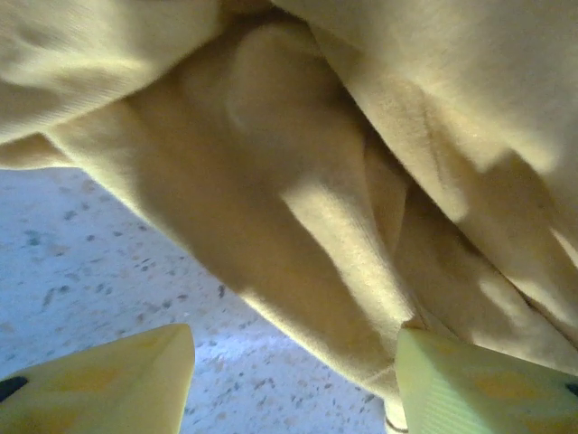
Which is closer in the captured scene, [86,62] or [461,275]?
[86,62]

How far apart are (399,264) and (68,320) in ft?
0.310

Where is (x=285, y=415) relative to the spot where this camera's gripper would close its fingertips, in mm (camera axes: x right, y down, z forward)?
(-2, 38, 34)

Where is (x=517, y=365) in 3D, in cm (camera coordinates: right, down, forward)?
(4.6, 3.0, 6.9)

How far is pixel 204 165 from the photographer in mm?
86

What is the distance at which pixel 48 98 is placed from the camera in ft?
0.237

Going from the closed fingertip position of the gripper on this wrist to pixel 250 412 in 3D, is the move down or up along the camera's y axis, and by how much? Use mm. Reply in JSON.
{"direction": "down", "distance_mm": 35}

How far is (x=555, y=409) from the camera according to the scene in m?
0.057

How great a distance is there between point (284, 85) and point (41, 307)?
0.291 feet

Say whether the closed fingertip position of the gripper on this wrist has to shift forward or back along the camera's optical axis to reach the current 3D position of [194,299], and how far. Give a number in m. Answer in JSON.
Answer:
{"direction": "forward", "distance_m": 0.018}

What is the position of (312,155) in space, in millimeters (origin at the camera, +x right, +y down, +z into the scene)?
(5, -14, 80)

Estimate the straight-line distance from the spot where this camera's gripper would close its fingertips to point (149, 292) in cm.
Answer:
4.7

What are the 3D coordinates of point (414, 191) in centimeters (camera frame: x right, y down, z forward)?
(3.4, -0.7, 9.4)

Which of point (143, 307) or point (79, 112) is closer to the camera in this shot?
point (79, 112)

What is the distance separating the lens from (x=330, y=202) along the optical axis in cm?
8.1

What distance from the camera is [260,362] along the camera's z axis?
12.1 centimetres

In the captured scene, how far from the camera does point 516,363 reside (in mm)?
70

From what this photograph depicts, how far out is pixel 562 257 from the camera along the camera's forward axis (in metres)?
0.084

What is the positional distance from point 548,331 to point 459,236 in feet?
0.113

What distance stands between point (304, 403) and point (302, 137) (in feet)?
0.330

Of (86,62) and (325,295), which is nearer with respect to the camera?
(86,62)

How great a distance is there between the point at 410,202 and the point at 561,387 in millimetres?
50

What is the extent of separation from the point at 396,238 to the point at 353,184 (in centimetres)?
2.1

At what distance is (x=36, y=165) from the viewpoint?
0.089 m

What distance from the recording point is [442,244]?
96mm
